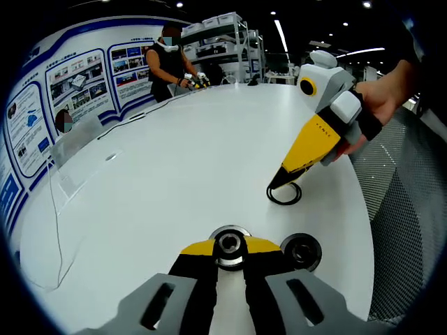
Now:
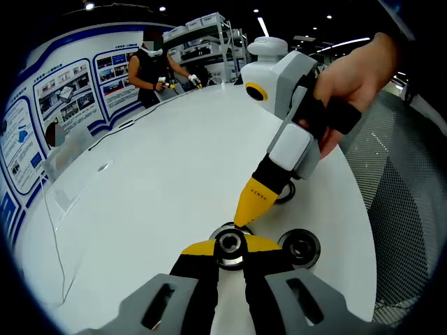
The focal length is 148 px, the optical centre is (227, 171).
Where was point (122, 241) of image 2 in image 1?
[125, 231]
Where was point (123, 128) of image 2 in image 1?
[134, 120]
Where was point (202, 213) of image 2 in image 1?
[208, 209]
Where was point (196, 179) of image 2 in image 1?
[204, 176]
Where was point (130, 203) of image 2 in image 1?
[137, 194]
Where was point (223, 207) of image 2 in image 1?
[227, 207]
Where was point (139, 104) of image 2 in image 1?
[151, 97]
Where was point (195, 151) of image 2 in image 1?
[205, 148]
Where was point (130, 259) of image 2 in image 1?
[131, 249]
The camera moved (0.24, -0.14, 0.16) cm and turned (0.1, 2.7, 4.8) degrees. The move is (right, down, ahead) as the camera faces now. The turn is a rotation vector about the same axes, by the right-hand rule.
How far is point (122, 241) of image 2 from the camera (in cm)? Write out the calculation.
Match in image 1: (125, 231)
Lens distortion: too large to triangulate
Depth by eye ≈ 14.8 cm
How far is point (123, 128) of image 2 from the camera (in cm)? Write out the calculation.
Match in image 1: (134, 120)
Lens distortion: too large to triangulate
Depth by eye ≈ 67.6 cm
